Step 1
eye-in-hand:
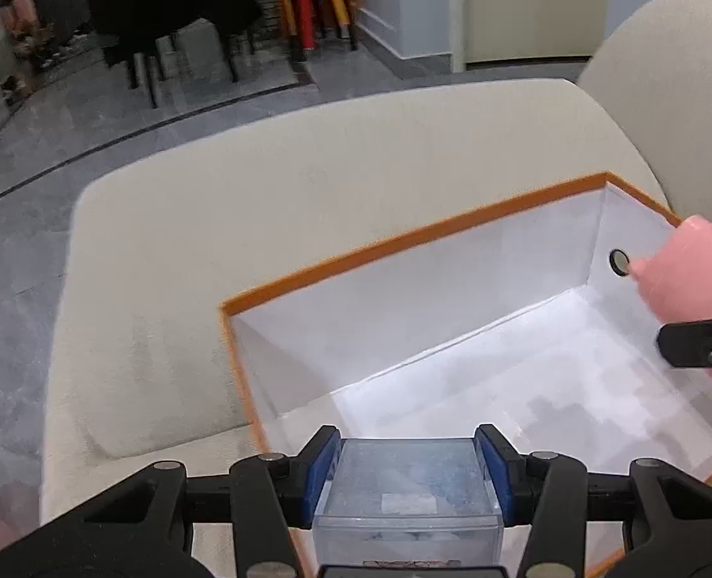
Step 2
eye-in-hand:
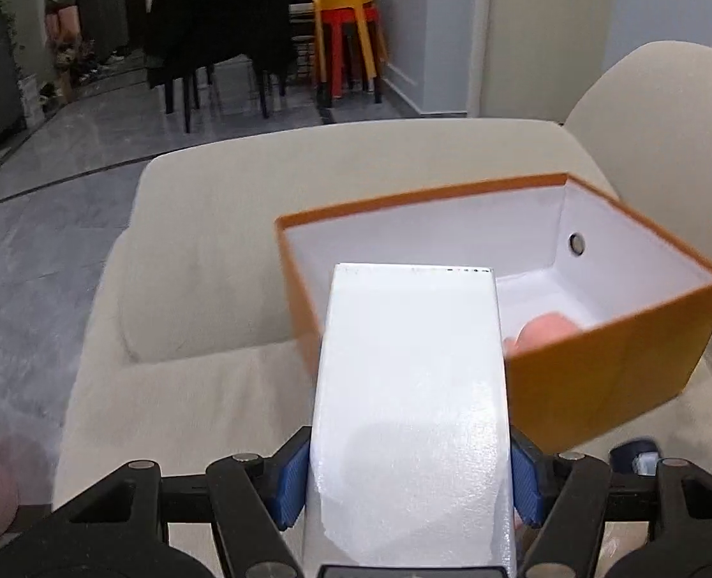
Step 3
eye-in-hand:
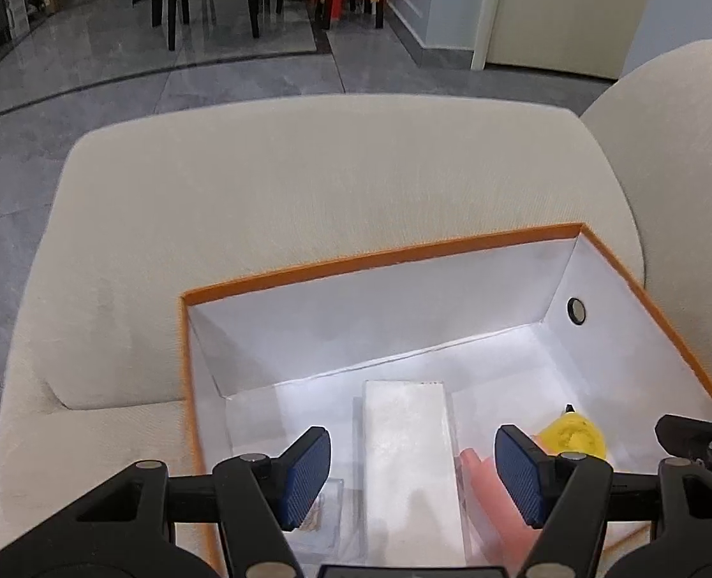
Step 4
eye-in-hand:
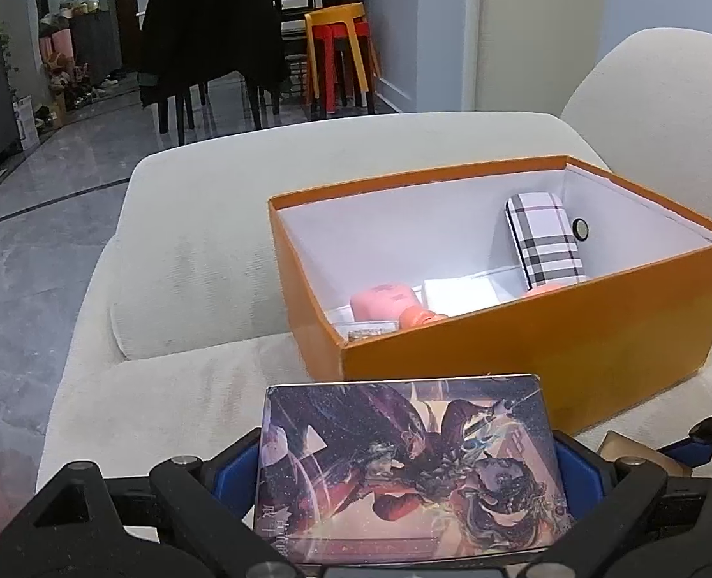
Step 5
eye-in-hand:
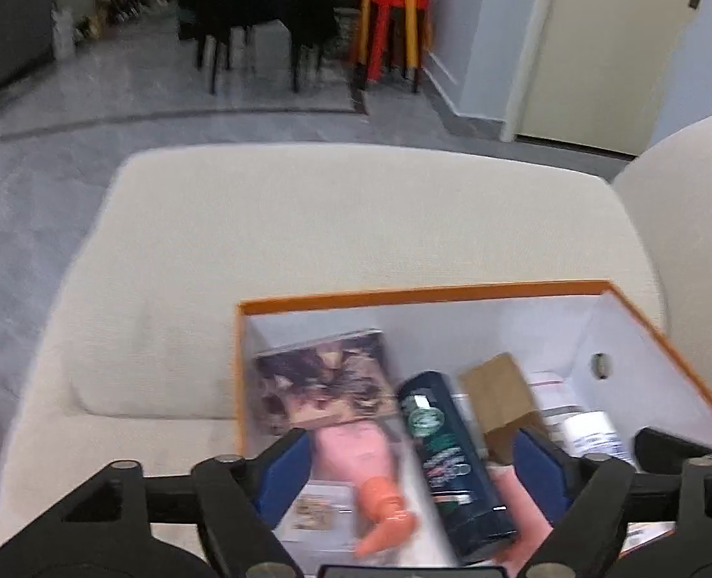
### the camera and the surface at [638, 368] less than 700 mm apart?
yes

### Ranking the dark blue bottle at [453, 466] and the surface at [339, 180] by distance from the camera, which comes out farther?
the surface at [339, 180]

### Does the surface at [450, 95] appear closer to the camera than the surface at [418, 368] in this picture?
no

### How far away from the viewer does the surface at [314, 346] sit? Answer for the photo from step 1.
approximately 297 mm

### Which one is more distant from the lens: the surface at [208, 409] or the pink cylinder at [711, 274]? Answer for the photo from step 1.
the surface at [208, 409]

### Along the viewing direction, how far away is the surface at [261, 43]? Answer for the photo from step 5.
approximately 2569 mm

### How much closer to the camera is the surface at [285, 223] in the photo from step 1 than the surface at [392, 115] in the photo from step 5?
1471 mm

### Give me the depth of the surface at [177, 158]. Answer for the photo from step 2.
approximately 548 mm

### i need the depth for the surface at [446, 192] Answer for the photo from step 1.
approximately 383 mm

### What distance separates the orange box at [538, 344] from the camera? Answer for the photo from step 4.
approximately 207 mm

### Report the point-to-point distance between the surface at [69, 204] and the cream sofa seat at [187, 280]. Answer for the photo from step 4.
approximately 1703 mm

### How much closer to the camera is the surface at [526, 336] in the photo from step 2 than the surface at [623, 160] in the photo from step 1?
83 mm

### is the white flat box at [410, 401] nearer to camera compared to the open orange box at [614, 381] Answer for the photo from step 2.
yes

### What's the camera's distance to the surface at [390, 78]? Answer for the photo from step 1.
approximately 1698 mm

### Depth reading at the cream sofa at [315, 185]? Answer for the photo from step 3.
approximately 397 mm

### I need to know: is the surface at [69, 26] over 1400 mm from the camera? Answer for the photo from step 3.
yes

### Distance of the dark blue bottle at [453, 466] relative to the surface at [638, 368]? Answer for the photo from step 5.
approximately 174 mm

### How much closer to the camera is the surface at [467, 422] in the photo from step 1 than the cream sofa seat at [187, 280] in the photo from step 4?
119 mm

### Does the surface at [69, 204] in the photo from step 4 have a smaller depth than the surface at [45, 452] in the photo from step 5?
no

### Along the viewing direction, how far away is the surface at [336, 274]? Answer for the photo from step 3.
approximately 294 mm

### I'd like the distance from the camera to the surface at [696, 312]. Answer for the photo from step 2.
approximately 256 mm

